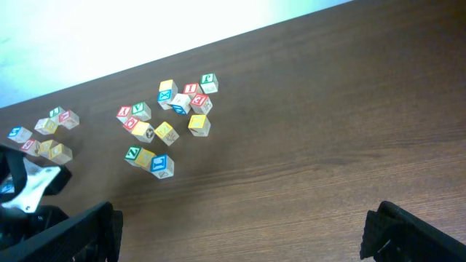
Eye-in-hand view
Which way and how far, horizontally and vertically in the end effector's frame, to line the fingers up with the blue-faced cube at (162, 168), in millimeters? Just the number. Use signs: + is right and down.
(-121, 161)
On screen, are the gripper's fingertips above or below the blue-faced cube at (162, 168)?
below
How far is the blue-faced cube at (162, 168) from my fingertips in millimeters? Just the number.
342
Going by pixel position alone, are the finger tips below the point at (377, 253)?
no
